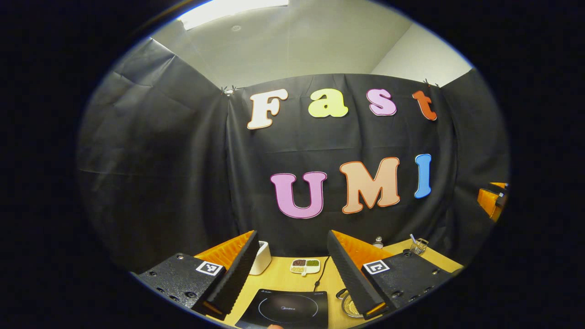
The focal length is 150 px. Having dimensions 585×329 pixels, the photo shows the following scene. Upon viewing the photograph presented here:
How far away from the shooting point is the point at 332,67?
4.441 ft

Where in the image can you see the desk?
(283,278)

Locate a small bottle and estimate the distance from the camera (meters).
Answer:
(377, 242), 0.532 meters

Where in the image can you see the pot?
(349, 308)

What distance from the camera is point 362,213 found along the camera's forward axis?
67.9cm

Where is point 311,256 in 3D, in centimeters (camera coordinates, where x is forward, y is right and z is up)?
(72.0, 11.7, -61.4)

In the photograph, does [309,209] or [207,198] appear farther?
[309,209]

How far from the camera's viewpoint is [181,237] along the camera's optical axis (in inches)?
15.82

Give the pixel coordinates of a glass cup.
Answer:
[417,246]

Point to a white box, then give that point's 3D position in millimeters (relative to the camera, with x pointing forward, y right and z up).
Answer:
[262, 257], at (595, -151, -524)

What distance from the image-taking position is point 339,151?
2.392 feet

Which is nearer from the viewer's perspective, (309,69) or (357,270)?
(357,270)

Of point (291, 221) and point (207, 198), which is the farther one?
point (291, 221)

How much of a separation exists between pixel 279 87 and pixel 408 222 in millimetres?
1315

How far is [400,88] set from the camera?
2.277 feet

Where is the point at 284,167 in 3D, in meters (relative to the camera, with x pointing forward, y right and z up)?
(0.778, -0.040, -0.010)

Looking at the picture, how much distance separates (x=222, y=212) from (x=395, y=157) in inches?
40.71

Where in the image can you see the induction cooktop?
(288, 310)

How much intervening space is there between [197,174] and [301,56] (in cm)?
167.7

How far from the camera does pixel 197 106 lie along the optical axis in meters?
0.602

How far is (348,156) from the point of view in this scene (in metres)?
0.718

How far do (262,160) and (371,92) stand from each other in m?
0.843

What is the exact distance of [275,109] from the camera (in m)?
0.829
